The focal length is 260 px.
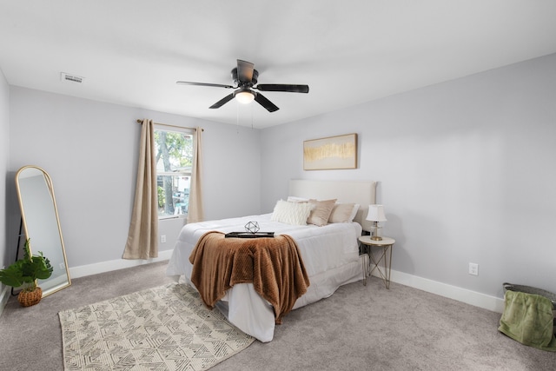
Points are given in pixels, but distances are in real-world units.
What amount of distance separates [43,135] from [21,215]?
3.35 ft

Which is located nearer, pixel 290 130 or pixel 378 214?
pixel 378 214

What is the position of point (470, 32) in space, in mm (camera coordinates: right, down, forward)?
(1505, -1196, 2043)

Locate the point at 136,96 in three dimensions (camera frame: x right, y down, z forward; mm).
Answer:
(-1917, -1204, 3549)

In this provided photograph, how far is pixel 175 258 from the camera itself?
10.5 feet

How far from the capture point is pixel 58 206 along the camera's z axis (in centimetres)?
347

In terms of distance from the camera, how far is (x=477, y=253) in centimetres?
283

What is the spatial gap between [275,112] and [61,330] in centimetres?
369

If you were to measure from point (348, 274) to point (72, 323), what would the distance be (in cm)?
294

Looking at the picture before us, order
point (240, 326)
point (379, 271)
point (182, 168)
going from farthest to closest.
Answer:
point (182, 168), point (379, 271), point (240, 326)

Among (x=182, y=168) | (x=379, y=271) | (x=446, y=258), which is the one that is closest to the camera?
(x=446, y=258)

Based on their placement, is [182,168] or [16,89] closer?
[16,89]

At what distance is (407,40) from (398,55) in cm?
26

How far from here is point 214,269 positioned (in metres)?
2.44

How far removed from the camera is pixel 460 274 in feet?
9.68

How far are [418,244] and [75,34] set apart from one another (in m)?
4.08

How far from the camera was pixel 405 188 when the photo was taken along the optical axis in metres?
3.39

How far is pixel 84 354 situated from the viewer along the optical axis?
77.5 inches

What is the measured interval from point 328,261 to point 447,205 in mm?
1527

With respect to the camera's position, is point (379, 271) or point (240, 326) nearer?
point (240, 326)

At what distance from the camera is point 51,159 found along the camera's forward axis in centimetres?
342

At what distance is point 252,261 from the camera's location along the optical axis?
228cm

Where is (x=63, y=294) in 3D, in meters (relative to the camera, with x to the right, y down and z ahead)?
(-2.51, 1.27, 3.06)
